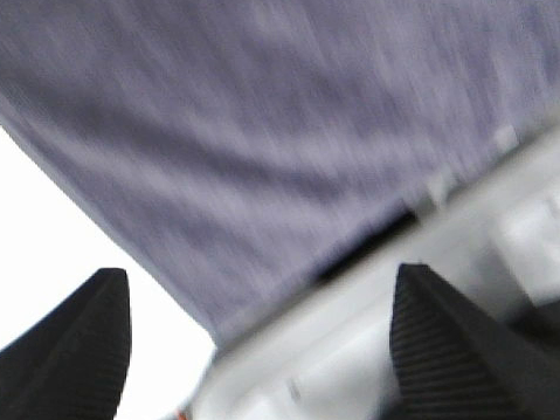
Range to point 50,356?
8.4 centimetres

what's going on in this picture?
it's a blurry close-up of a dark purplish-grey cloth beside a bright white area and a shiny grey edge, with black gripper tips at the bottom.

How far into the scene is the towel at 275,76, counting from the camera?
26.9 centimetres

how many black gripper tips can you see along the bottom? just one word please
two

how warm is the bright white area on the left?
i can't tell its temperature from a photo.

Tell me the distance between point 50,356 and point 92,364.
1.4 centimetres

